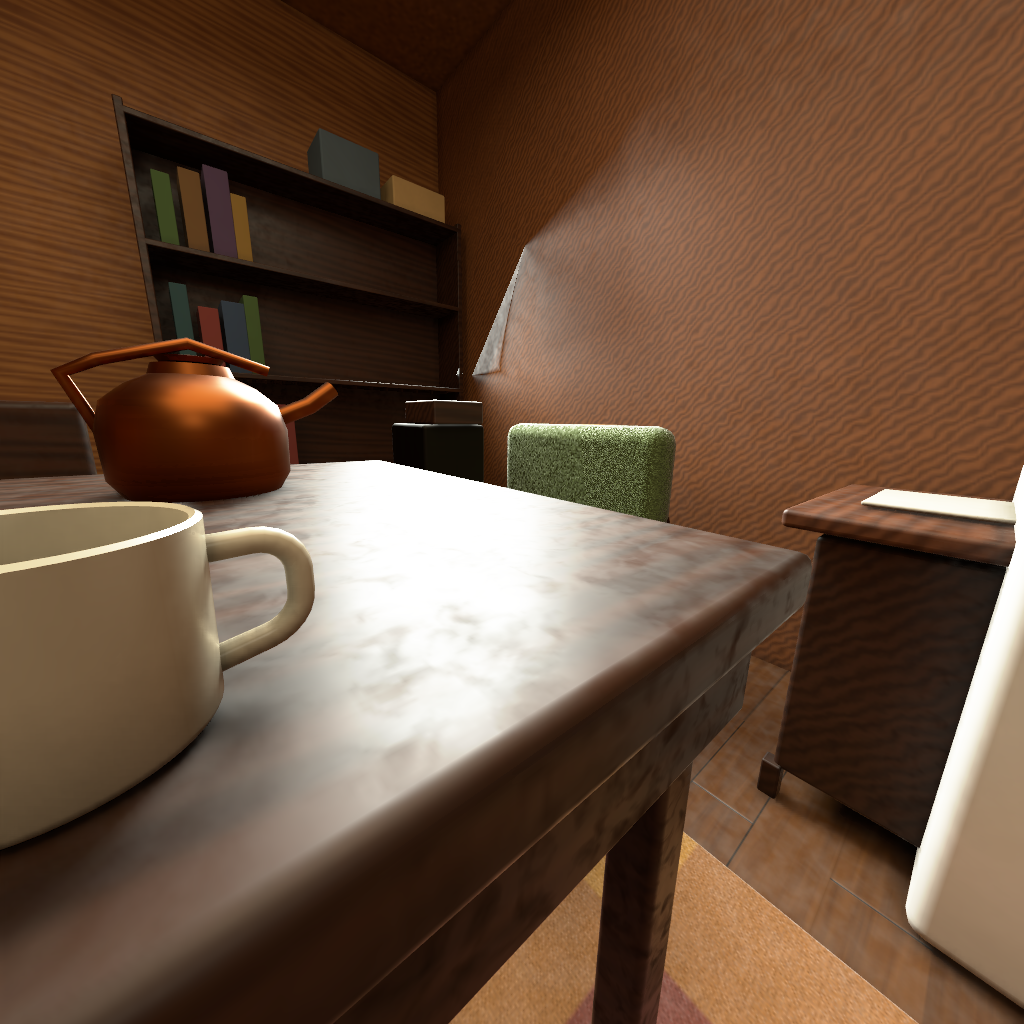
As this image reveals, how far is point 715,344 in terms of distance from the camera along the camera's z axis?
1.488 m

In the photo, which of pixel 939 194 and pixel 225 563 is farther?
pixel 939 194

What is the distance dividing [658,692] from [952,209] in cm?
158.4

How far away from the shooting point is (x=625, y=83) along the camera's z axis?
5.318ft

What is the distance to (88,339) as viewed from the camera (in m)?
1.828

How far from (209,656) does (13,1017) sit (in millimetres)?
82

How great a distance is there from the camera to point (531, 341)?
2.225 meters

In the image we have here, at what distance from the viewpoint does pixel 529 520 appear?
17.87 inches

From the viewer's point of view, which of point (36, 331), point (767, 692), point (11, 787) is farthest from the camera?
point (36, 331)

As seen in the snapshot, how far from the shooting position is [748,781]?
994 mm

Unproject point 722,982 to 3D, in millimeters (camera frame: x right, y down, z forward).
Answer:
(330, 737, 622)

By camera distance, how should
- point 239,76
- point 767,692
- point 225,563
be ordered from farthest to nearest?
point 239,76 → point 767,692 → point 225,563

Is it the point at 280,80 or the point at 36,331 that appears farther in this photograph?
the point at 280,80

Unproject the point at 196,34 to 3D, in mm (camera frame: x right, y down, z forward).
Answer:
(-1485, -2247, 1870)

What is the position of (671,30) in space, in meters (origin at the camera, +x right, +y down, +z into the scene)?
(0.587, -1.773, 1.463)

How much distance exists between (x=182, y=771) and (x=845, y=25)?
2.042 m

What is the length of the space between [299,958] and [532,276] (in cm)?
248.7

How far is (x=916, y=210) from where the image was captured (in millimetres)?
1060

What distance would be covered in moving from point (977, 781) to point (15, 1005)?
3.321ft

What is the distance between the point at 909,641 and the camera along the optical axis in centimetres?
73.1

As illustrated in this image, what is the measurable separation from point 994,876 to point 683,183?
6.587 feet

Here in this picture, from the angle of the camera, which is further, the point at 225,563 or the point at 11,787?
the point at 225,563

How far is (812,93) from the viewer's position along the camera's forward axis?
1.188m
